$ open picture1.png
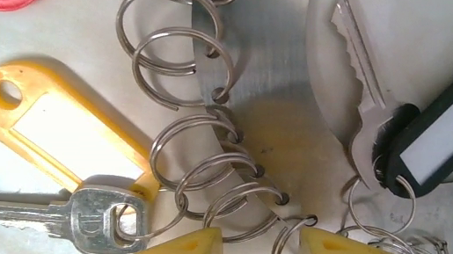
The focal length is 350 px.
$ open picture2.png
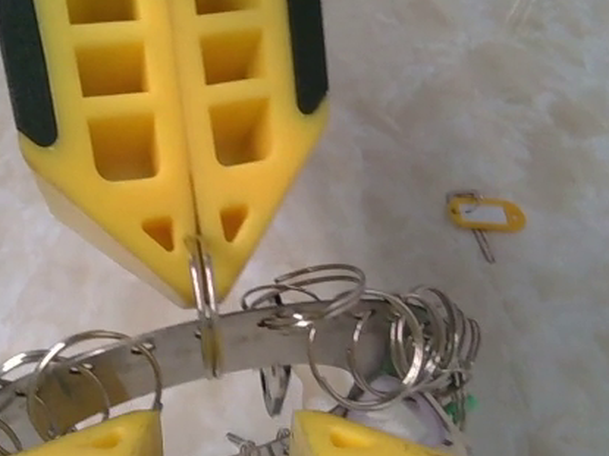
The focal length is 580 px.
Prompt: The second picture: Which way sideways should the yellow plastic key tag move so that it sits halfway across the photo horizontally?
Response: left

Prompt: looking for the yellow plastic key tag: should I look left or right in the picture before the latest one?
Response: left

